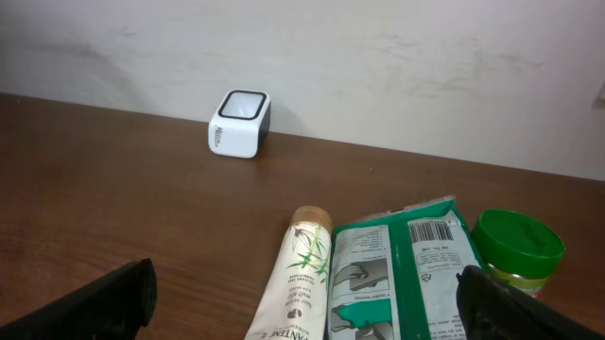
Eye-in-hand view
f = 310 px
- Teleop check — nudging the hand 30 centimetres forward, would it still be short of the tube? True or false?
- false
- Teleop check — nudging the hand 6 centimetres forward, would it still be short of the jar? True or false?
- true
- Teleop check — nudging the hand 30 centimetres forward, would it still be short of the pouch? True or false?
- false
- Relative to my fingertips, how far to the side is the jar? Roughly is fine. Don't use digits.
- right by eighteen centimetres
